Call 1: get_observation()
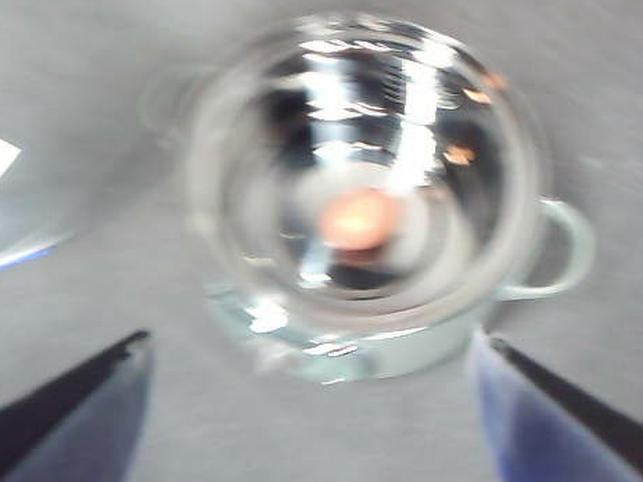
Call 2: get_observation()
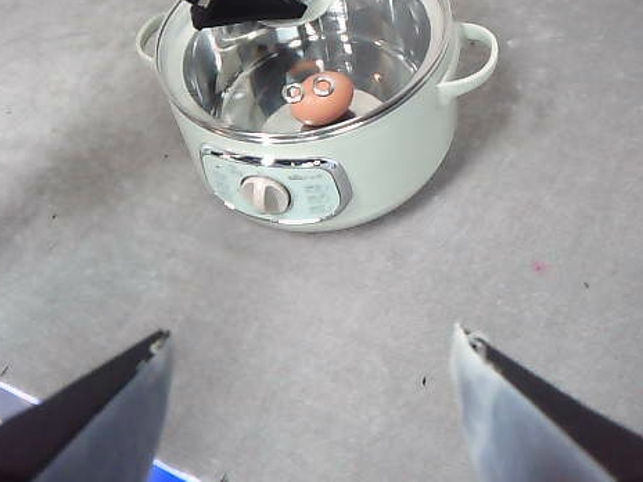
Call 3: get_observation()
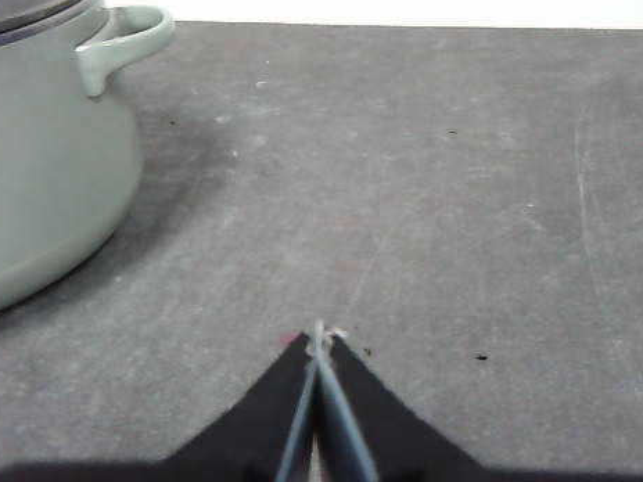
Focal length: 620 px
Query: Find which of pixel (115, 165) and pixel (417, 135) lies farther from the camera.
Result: Pixel (417, 135)
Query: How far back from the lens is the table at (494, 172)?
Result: 16.8 in
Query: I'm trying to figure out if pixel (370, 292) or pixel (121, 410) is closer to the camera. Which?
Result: Pixel (121, 410)
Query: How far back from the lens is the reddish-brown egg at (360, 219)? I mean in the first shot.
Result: 17.9 in
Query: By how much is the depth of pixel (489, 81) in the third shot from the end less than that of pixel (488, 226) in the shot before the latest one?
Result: 4.6 in
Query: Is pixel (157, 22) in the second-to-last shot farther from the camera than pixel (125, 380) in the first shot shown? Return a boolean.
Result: True
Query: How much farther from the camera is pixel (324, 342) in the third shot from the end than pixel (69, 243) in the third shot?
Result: 2.9 in
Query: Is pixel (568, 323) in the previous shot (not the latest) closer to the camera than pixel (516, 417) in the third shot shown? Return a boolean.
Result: False
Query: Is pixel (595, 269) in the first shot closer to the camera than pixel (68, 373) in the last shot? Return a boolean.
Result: False
